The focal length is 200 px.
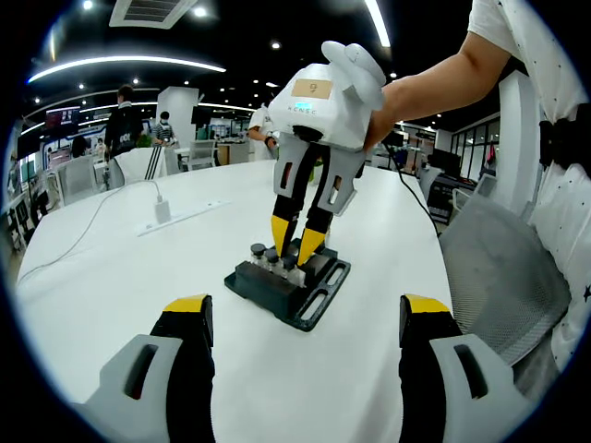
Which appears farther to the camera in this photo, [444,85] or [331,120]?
[444,85]

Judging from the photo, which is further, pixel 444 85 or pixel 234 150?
pixel 234 150

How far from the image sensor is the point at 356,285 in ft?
0.878

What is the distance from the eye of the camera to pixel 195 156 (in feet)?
8.987

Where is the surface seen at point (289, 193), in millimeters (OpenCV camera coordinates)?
(-14, -21, 186)

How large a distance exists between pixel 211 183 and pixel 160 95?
5923mm

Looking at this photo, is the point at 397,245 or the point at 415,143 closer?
the point at 397,245

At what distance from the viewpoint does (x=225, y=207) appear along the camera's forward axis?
51.2 cm

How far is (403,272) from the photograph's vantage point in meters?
0.299

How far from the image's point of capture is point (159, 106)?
3.855 metres

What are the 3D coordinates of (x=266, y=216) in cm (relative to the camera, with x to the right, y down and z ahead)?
(-9.2, 0.3, 47.7)

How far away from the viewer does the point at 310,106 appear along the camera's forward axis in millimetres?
104

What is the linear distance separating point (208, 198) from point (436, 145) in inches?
279.92

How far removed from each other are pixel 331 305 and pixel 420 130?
699.3 cm

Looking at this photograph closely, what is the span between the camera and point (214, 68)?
3.306m

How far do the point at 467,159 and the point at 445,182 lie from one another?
3.149 m

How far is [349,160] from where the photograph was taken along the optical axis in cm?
16.1

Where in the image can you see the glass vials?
(273,256)
